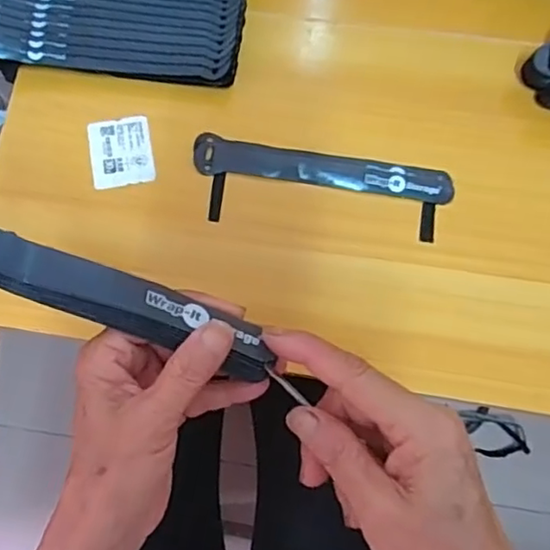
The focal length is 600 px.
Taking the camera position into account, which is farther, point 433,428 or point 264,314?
point 264,314

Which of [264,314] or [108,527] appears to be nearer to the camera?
[108,527]

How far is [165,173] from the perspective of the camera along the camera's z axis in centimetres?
46.7

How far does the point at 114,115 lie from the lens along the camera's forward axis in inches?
18.72

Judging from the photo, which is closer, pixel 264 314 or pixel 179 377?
pixel 179 377

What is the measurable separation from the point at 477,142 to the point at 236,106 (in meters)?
0.20

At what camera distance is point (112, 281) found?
0.848ft

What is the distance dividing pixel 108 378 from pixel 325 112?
348 mm

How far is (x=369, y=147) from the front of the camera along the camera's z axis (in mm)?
519

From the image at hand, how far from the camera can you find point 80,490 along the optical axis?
245mm

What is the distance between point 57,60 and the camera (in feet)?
1.54

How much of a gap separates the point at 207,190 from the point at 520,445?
0.68 m

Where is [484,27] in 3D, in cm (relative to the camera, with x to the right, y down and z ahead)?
(22.9, -27.8, 71.5)

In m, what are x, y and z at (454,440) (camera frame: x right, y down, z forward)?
(0.070, 0.067, 0.251)

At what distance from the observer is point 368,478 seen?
10.07 inches

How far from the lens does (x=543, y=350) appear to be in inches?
17.84

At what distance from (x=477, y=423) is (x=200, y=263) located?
637mm

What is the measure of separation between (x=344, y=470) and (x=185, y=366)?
0.08 metres

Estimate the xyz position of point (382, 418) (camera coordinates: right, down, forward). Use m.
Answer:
(0.043, 0.059, 0.255)

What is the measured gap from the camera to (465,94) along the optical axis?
525 millimetres

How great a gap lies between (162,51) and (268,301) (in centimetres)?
21.9
